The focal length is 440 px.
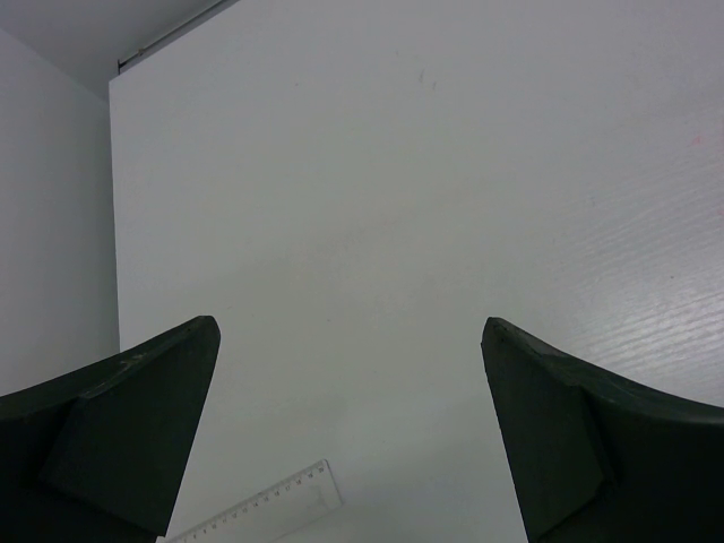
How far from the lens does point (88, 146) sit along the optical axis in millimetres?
583

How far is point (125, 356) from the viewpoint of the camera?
0.105 m

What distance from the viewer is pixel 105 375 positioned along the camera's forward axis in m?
0.093

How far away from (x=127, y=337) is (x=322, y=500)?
9.69 inches

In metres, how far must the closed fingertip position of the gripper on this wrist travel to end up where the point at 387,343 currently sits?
0.178

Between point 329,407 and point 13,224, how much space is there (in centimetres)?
40.2

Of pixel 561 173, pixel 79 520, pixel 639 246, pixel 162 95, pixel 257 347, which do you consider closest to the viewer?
pixel 79 520

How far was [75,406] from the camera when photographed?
0.078 metres

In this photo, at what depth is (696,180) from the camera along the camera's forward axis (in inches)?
10.92

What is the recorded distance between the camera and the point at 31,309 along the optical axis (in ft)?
1.485

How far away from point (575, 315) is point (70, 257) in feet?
1.751

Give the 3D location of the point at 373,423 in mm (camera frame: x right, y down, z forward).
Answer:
(6, 103, 311)

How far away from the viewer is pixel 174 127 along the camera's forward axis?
472 mm

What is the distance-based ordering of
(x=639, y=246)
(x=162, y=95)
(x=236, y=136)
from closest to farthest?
(x=639, y=246)
(x=236, y=136)
(x=162, y=95)

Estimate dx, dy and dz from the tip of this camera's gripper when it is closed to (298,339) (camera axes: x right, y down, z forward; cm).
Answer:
(-4.7, 3.3, 20.1)

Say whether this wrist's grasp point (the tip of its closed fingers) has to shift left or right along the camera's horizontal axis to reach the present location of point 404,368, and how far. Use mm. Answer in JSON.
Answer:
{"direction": "right", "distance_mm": 34}

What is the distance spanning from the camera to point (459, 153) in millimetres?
343

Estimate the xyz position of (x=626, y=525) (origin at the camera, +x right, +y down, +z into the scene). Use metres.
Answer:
(0.043, 0.041, 0.072)

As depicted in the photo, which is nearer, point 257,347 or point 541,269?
point 541,269

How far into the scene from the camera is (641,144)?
0.295 meters

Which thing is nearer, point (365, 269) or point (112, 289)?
point (365, 269)

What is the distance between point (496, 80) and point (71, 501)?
0.368 meters

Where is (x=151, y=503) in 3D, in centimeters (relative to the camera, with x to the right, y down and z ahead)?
(-5.1, 5.4, 10.5)

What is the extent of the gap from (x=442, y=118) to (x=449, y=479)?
0.883 feet

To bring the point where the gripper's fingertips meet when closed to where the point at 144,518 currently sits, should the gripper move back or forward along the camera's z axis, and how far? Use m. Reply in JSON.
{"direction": "back", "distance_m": 0.048}

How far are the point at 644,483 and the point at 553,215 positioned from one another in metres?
0.267

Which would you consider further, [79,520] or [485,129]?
[485,129]
